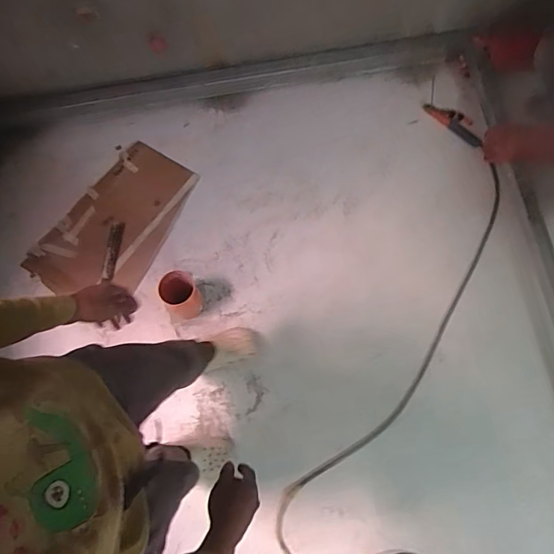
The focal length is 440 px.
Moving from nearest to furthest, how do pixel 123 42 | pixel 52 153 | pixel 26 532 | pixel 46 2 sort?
pixel 26 532 < pixel 46 2 < pixel 123 42 < pixel 52 153

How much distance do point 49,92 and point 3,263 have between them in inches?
27.64

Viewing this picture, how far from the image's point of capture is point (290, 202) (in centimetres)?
156.0

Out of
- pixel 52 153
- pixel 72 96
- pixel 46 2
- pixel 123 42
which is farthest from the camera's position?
pixel 52 153

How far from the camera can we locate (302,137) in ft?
5.358

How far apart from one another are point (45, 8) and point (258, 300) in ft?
3.337

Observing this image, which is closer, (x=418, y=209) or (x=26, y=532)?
(x=26, y=532)

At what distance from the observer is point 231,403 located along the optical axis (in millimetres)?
1416

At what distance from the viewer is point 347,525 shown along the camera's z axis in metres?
1.334

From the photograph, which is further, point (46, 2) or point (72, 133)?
point (72, 133)

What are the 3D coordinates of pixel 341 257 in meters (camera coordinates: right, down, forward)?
(0.222, -0.068, 1.507)

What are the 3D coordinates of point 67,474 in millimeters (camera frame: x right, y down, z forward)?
(-179, 168, 375)

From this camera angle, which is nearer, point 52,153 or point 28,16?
point 28,16

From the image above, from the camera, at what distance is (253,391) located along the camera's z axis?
1.423 metres

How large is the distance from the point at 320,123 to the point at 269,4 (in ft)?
1.390

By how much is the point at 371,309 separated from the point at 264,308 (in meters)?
0.354

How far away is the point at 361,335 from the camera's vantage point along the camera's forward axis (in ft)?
4.638

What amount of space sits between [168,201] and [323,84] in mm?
727

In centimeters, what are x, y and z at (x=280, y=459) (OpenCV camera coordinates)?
(1.0, 56.6, 136.4)

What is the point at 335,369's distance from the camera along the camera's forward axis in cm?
140.8

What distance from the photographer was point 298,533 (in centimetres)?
133.7

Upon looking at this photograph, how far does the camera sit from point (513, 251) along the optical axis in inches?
61.81

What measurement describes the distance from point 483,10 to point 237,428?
1.587 metres
